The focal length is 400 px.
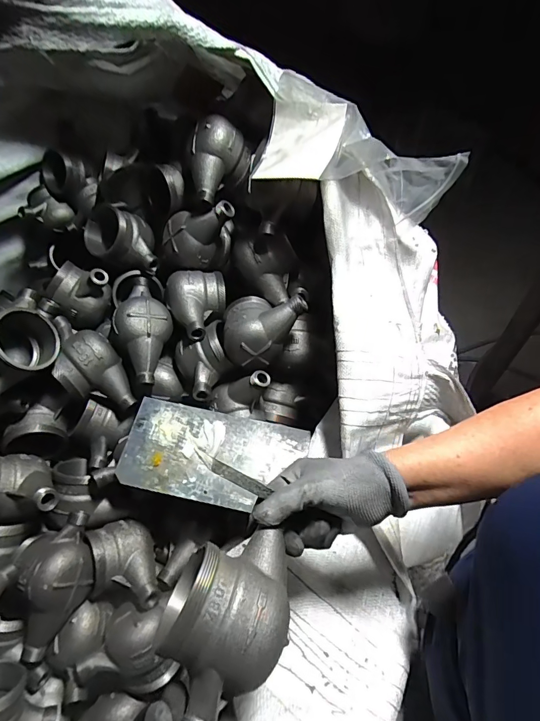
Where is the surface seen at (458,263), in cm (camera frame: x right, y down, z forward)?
(68.1, -35.0, 146.0)

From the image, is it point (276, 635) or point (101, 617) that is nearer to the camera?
point (276, 635)

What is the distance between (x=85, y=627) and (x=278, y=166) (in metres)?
0.601

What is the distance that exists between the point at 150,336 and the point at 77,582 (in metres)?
0.313

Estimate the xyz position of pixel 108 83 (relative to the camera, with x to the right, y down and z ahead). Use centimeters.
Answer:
(-24.9, -42.5, 62.2)

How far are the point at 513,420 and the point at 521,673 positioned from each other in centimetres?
20.3

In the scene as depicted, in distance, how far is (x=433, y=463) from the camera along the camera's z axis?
35.5cm

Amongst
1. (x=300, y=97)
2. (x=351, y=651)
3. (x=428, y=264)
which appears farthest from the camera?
(x=428, y=264)

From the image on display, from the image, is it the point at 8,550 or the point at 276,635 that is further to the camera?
the point at 8,550

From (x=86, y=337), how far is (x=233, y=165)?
1.007 ft

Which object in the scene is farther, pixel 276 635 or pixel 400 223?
pixel 400 223

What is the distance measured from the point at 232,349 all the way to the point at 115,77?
451mm

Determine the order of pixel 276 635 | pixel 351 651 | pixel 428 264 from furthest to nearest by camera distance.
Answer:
pixel 428 264, pixel 351 651, pixel 276 635

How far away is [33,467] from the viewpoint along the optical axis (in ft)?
1.719

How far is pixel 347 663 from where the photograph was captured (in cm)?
39.8

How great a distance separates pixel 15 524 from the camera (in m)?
0.503

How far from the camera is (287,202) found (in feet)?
1.687

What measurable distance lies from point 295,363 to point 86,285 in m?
0.326

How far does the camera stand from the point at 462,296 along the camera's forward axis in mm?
1576

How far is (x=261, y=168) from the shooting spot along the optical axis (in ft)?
1.600

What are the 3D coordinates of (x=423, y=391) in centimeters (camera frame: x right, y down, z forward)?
(19.0, 3.8, 50.0)

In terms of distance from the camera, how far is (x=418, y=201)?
473 millimetres

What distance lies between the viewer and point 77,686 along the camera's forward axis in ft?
1.564
